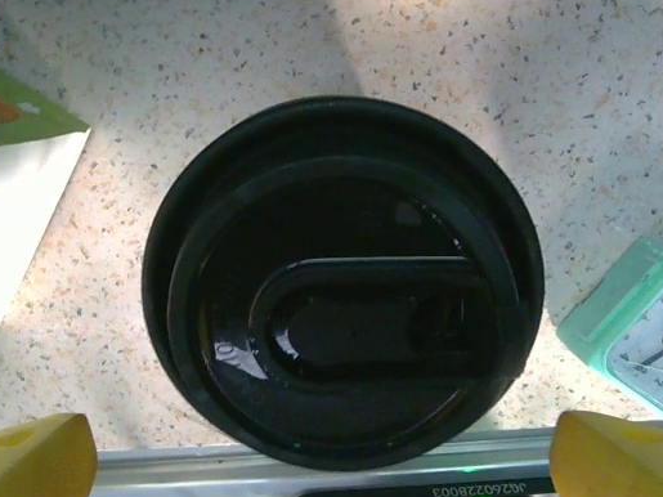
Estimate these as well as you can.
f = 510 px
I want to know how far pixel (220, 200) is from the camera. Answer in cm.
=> 9.3 centimetres
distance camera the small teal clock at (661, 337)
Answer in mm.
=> 213 millimetres
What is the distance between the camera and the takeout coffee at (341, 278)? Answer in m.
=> 0.095 metres
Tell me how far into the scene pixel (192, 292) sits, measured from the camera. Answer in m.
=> 0.098 metres
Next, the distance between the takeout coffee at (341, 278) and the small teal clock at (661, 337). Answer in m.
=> 0.183 metres
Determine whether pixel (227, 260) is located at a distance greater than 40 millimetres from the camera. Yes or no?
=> yes
